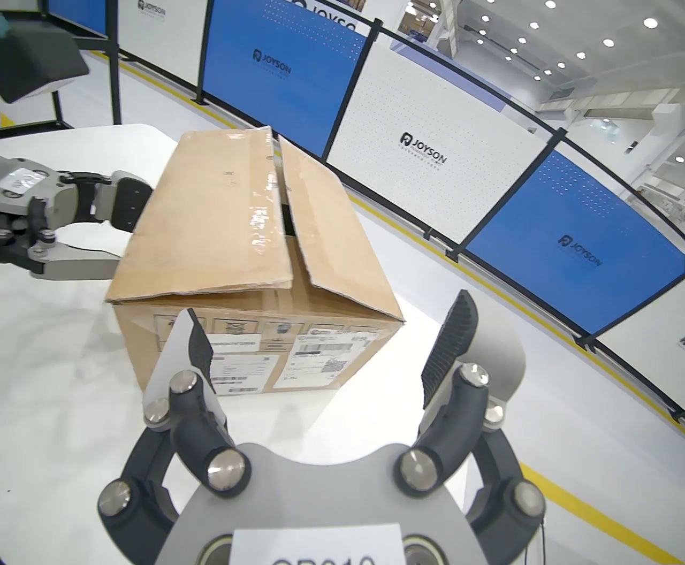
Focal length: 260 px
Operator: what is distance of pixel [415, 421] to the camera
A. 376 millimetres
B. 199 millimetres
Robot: A.
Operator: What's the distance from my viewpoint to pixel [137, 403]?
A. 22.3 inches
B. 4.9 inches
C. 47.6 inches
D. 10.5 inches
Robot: D.
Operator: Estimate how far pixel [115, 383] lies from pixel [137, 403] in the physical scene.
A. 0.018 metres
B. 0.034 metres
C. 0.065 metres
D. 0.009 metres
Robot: B.
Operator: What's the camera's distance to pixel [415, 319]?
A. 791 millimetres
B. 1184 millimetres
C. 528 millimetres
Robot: C.
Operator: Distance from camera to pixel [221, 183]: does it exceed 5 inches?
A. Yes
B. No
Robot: A.
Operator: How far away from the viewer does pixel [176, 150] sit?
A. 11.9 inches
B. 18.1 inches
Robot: A.
